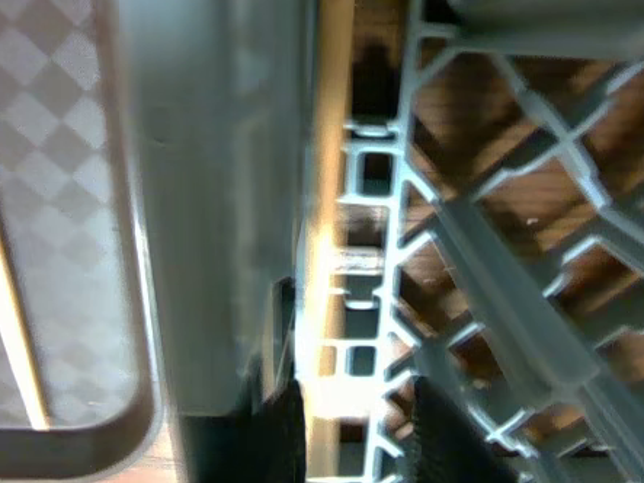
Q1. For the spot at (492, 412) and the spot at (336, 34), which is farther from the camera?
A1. The spot at (492, 412) is further away.

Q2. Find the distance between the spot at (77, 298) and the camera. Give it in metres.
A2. 0.171 meters.

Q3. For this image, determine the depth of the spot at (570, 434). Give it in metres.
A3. Somewhere near 0.184 meters.

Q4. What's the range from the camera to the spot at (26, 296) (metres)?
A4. Somewhere near 0.170 meters.

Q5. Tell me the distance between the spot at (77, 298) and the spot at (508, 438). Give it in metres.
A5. Best guess: 0.173 meters.

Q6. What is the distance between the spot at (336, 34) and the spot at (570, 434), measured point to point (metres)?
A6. Looks like 0.175 meters.

